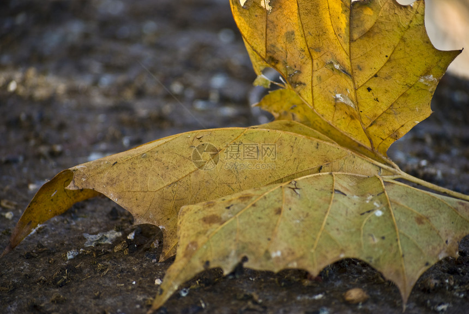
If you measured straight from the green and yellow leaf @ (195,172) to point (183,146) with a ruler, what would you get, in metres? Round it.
0.01 m.
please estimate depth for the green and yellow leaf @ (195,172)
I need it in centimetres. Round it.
17 cm.
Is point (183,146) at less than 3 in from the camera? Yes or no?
No.
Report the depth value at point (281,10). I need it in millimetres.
172 mm.
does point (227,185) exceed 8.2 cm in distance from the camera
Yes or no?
Yes.
